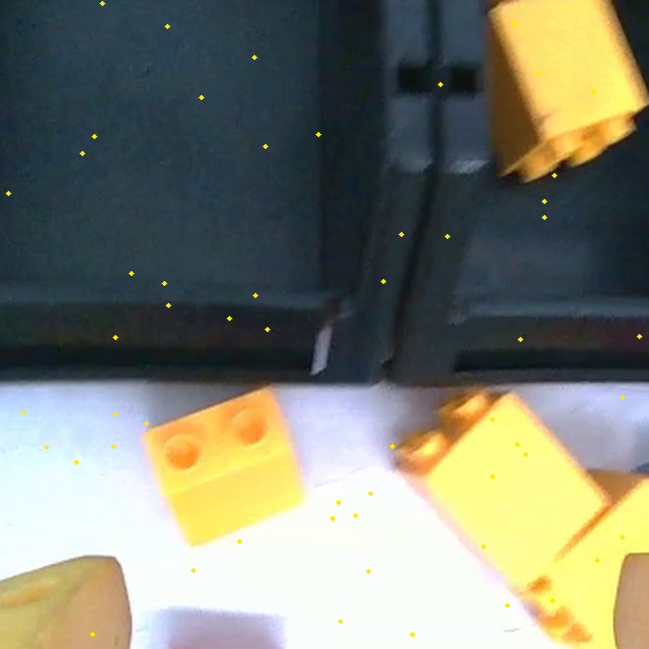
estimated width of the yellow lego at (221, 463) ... 32 millimetres.
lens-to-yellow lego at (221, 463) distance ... 173 millimetres.
